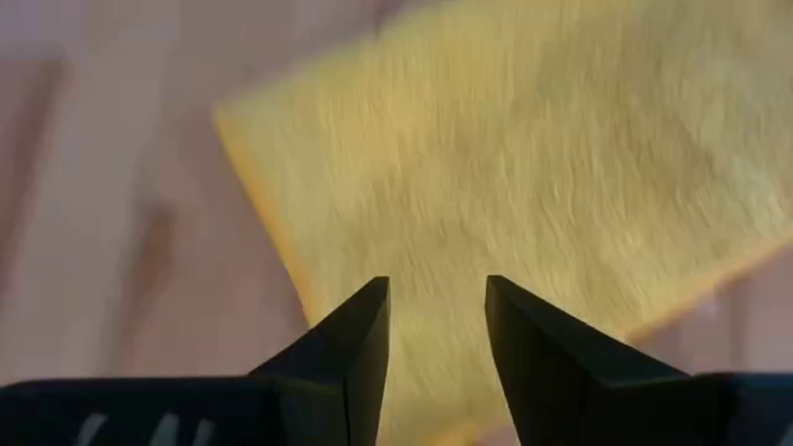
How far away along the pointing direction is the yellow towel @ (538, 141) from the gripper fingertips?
0.068m.
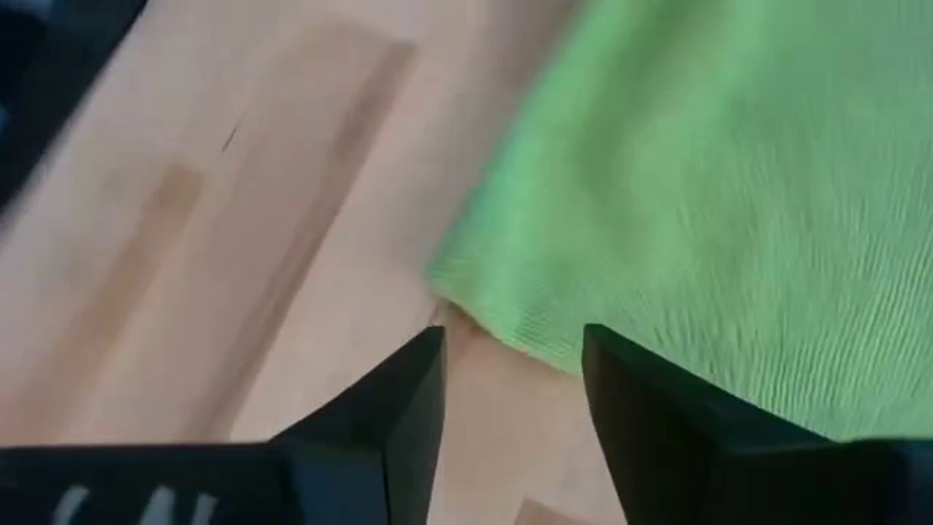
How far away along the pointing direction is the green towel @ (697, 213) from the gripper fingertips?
0.037m.
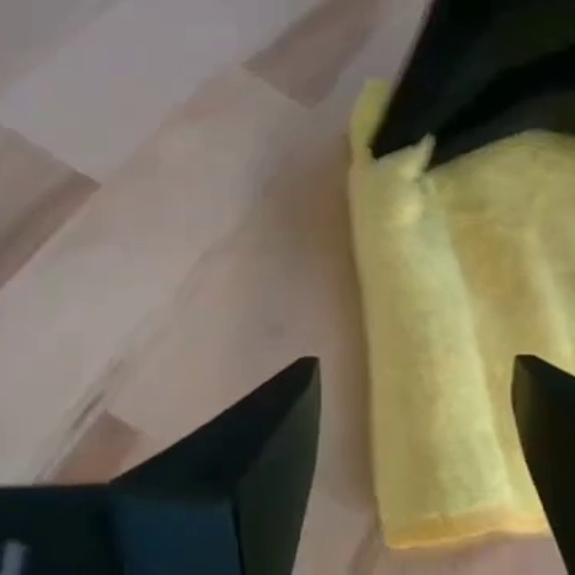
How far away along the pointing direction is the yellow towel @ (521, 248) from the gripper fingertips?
0.085m.
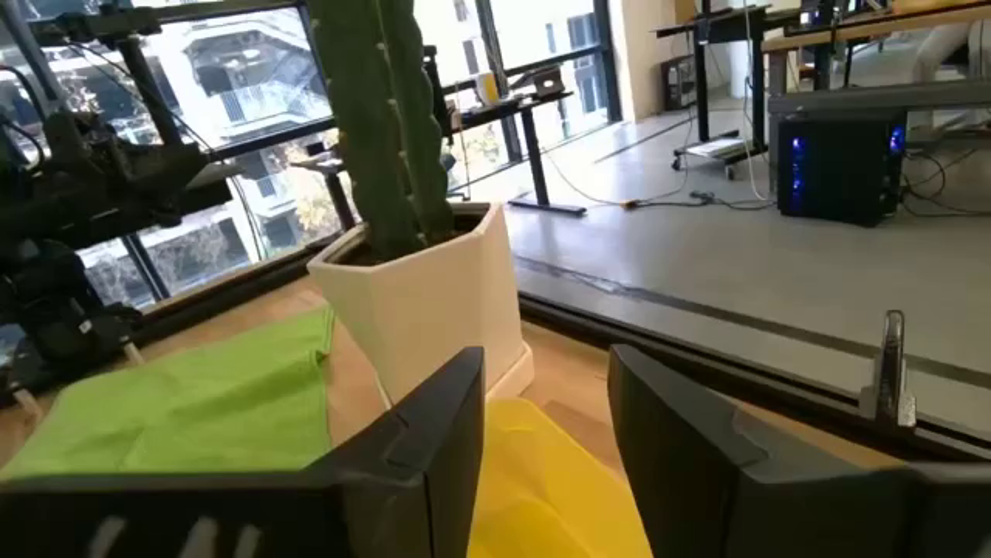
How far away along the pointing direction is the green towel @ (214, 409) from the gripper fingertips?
0.259m.
